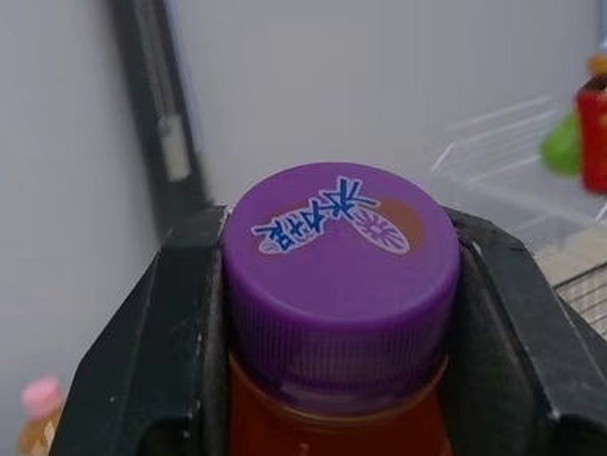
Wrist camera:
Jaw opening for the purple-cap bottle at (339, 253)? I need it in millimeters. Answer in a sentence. My estimate is 27 mm.
